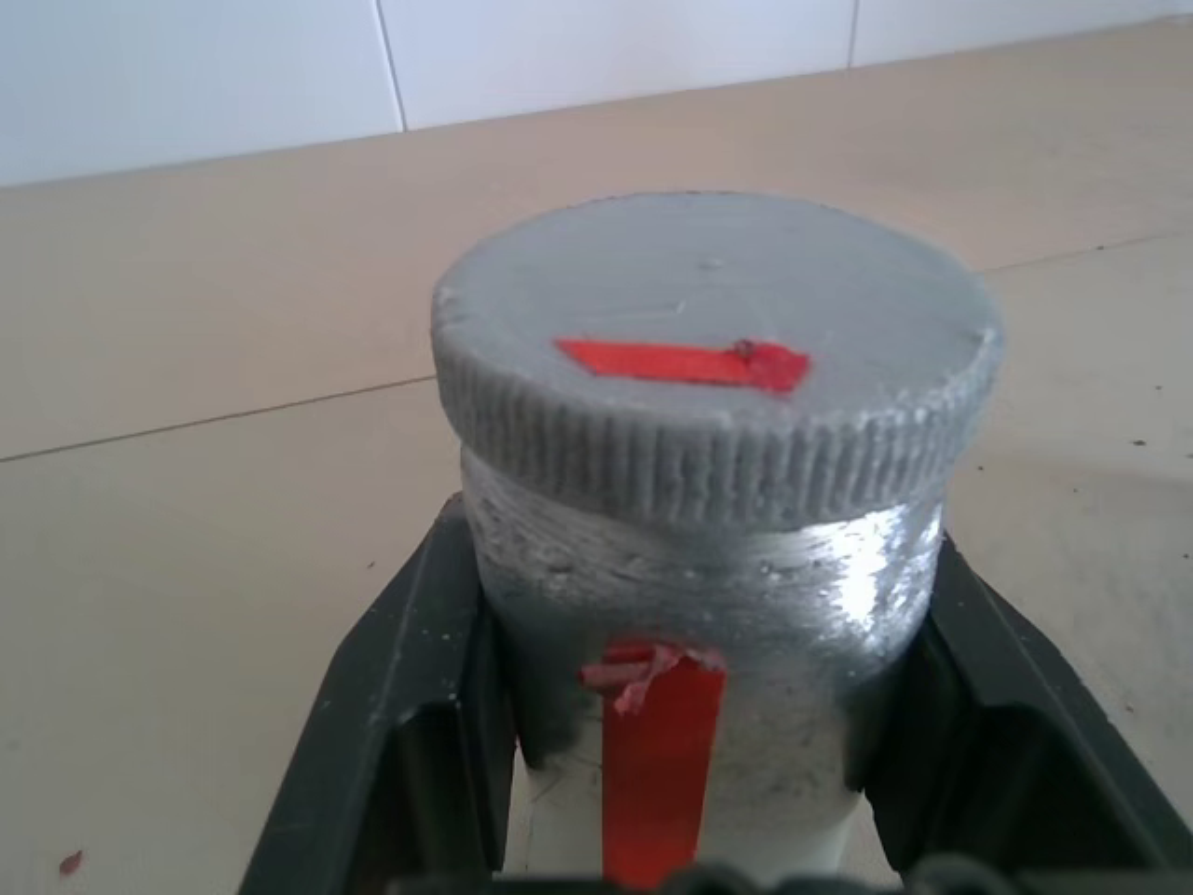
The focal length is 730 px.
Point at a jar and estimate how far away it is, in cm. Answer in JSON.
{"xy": [746, 580], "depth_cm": 5.5}
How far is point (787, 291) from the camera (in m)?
0.063
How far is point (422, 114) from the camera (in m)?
0.617
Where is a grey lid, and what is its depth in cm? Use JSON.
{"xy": [718, 357], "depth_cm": 5.6}
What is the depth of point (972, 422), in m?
0.056
